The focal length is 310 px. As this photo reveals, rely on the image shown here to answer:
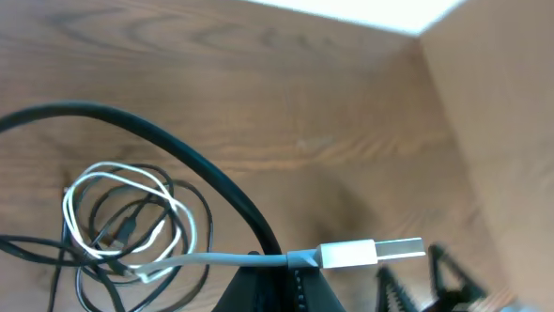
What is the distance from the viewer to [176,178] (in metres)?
0.427

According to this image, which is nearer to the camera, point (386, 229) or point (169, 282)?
point (169, 282)

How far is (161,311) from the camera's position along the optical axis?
370 millimetres

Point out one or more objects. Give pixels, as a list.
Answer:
- black cable (165,141)
- white cable (212,259)

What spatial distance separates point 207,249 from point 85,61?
304 millimetres

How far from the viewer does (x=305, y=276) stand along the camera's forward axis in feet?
0.248

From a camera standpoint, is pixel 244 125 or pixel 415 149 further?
pixel 415 149

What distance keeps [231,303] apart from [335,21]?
0.751 metres

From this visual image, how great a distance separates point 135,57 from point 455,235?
75.3cm

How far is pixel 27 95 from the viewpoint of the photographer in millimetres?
369

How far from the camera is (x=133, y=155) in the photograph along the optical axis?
1.338 feet

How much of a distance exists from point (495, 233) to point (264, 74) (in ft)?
2.358

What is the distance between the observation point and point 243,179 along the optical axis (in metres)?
0.477

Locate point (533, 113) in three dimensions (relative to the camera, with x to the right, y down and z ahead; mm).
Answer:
(588, -98, 687)

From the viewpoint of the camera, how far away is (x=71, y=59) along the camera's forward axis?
40.5 cm

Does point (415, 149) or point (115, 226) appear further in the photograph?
point (415, 149)

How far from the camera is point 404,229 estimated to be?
62.3 cm

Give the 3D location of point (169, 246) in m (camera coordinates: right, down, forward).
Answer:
(-0.140, 0.118, 0.395)
